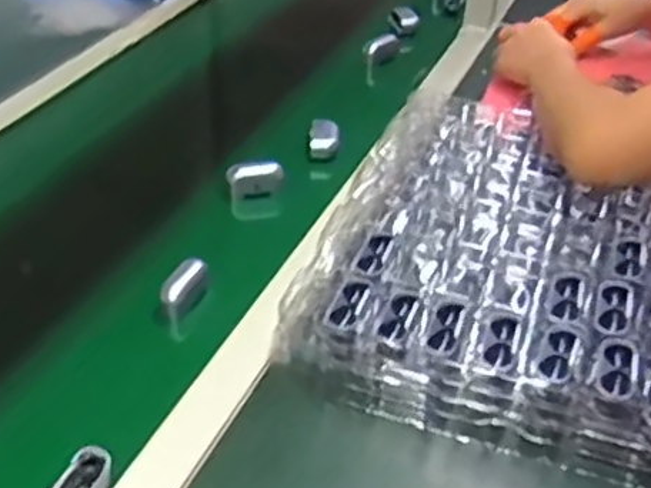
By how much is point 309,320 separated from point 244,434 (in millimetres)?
96

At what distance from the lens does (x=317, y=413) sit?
0.65m

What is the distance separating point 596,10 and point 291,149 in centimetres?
46.2

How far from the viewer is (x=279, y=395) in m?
0.65

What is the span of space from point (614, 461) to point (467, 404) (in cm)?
10.1

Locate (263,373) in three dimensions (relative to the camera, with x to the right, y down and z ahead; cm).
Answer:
(-4.7, 9.7, 65.4)

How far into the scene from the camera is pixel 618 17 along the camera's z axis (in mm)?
1142

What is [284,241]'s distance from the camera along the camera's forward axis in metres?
0.95

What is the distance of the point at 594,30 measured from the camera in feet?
3.88

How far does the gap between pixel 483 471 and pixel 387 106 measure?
2.228 ft

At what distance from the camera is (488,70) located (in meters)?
1.15

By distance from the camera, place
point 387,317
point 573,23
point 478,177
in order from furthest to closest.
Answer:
1. point 573,23
2. point 478,177
3. point 387,317

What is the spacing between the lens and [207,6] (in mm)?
1414

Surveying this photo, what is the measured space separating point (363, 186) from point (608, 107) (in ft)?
0.83

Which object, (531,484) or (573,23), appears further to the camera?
(573,23)

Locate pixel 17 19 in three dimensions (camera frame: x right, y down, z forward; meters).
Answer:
(-0.459, -0.336, 1.284)

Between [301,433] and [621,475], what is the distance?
216mm

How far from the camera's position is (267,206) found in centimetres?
91.1

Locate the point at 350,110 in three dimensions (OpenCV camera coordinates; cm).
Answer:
(3.2, -17.5, 116.5)

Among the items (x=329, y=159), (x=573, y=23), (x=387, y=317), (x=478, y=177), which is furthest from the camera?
(x=573, y=23)

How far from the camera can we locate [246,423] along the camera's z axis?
25.02 inches

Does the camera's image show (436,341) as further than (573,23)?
No

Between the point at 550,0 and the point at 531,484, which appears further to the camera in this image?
the point at 550,0
